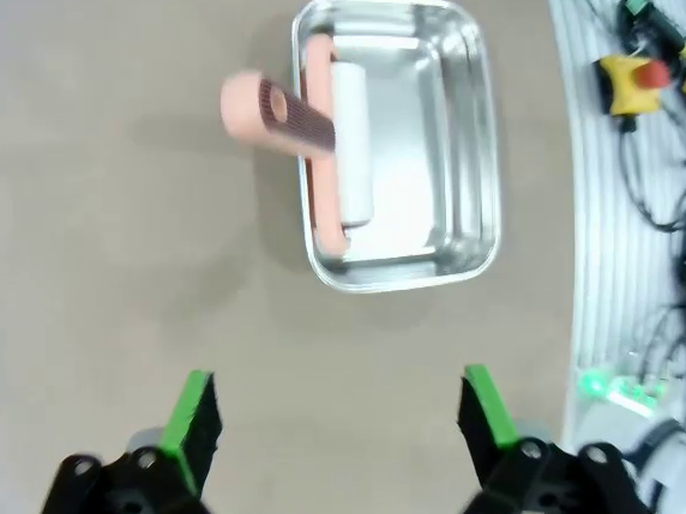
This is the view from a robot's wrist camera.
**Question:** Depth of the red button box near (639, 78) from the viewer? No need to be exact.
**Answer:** 0.43 m.

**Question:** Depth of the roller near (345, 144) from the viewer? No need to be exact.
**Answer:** 0.25 m.

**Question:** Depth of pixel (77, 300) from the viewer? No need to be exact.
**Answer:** 0.28 m.

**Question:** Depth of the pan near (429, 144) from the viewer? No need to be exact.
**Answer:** 0.31 m.

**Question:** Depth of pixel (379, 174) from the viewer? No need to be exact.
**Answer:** 0.31 m.

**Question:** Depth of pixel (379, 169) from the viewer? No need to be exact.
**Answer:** 0.31 m.

